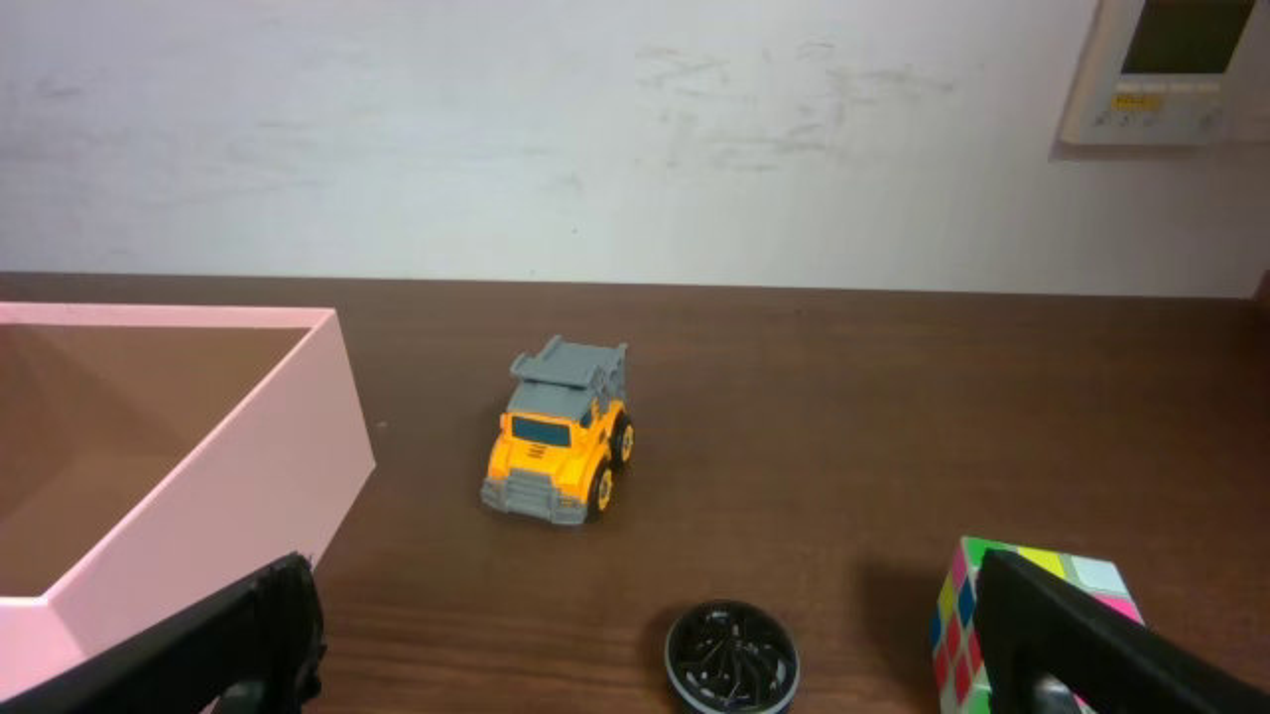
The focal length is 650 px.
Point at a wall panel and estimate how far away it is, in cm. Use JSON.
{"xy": [1171, 70], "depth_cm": 51.1}
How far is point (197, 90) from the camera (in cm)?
56.0
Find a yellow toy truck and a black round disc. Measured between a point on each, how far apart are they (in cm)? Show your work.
Yellow toy truck: at (560, 451), depth ≈ 32.5 cm
Black round disc: at (733, 661), depth ≈ 24.4 cm
Gap in the image plane ≈ 10.1 cm
Depth gap = 32.5 - 24.4 = 8.1 cm
Distance = sqrt(gap in the image plane^2 + depth gap^2) = sqrt(10.1^2 + 8.1^2) = 12.9 cm
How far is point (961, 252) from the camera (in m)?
0.607
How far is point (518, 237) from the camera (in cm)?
61.6
